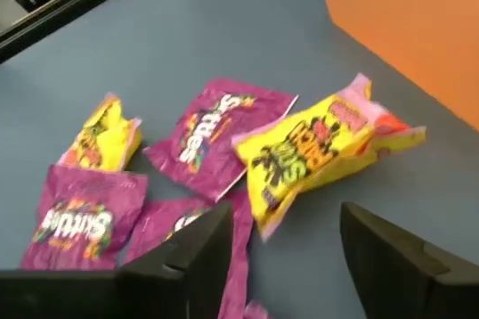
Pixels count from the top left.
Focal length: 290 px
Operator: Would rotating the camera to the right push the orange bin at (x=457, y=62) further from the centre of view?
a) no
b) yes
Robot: a) no
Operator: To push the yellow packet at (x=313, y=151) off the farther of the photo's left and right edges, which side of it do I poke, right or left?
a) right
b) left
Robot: a) right
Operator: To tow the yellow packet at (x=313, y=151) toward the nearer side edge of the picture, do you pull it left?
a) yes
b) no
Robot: b) no
